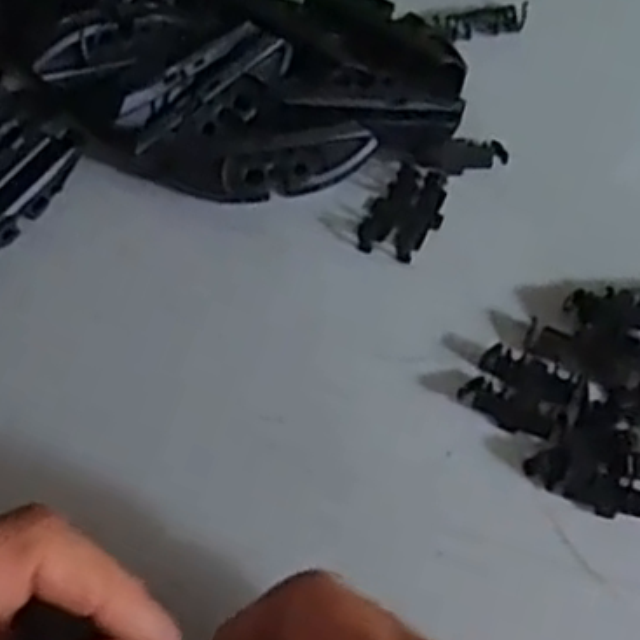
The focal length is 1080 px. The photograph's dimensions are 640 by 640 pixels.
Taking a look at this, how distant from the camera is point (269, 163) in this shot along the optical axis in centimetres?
37.8

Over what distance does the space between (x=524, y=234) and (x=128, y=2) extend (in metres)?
0.172

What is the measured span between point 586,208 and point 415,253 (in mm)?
63

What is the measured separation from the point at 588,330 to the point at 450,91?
10.1 centimetres

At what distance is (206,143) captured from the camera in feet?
1.238

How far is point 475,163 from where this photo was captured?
0.389 metres

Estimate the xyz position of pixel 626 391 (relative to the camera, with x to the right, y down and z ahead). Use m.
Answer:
(0.098, 0.023, 0.350)

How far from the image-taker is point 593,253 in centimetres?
37.6

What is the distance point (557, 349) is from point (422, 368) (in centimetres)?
4.4

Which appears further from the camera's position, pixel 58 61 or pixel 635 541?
pixel 58 61

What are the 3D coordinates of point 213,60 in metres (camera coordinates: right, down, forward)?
(-0.039, -0.094, 0.389)

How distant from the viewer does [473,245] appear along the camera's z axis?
37.8 centimetres

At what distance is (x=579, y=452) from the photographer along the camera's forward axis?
34.4cm

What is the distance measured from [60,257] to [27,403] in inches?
2.10

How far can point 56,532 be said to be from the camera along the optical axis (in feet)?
0.803

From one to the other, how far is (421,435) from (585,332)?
64 mm

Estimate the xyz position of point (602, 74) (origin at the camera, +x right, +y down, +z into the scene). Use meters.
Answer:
(0.105, -0.092, 0.405)

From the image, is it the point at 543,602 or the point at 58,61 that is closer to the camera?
the point at 543,602

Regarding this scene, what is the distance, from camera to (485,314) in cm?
36.9

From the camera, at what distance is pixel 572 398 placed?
351 millimetres
